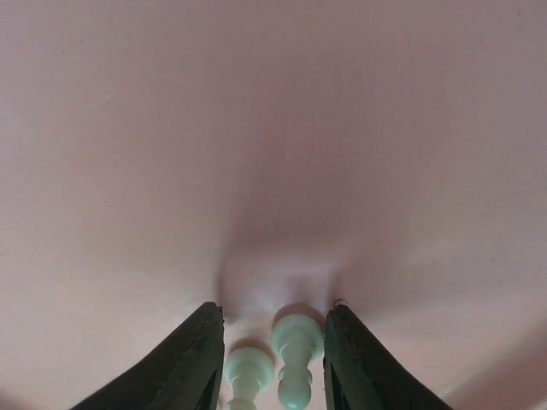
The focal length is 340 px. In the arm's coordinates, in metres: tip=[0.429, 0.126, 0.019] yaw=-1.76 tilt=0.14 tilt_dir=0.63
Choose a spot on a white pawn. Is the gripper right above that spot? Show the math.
White pawn: pixel (297, 335)
Going straight down, the gripper lands at: (278, 320)
Error right in the image ≈ 0.006 m
Error up in the image ≈ -0.003 m
Image right, in the arm's axes = (cos(yaw), sin(yaw)) = (cos(-1.76), sin(-1.76)) = (-0.188, -0.982)
Image up, in the arm's axes = (-sin(yaw), cos(yaw)) = (0.982, -0.188)
Move = error right * image right + error up * image up = 0.006 * (-0.188, -0.982) + (-0.003) * (0.982, -0.188) = (-0.004, -0.005) m
Goal = tip + move = (0.429, 0.126) + (-0.004, -0.005) = (0.425, 0.121) m
Length of the move = sqrt((-0.004)^2 + (-0.005)^2) = 0.006 m
Lined up (within 0.02 m)? 0.006 < 0.02, so yes
